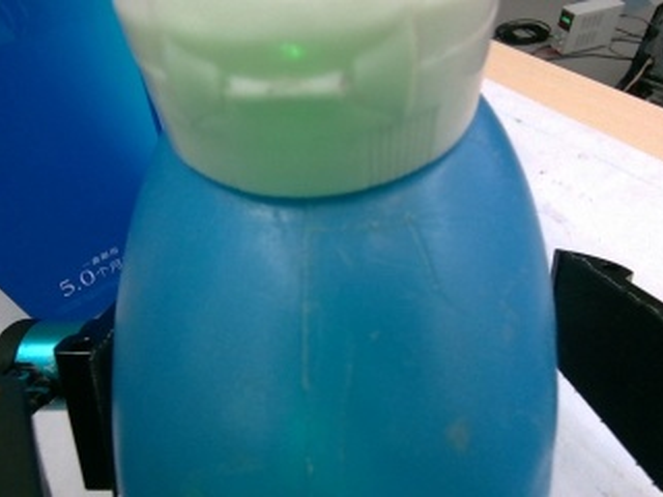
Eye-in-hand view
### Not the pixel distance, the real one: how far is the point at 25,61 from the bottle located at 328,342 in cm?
about 16.5 centimetres

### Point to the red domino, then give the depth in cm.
no red domino in view

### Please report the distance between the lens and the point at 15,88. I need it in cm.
about 15.5 centimetres

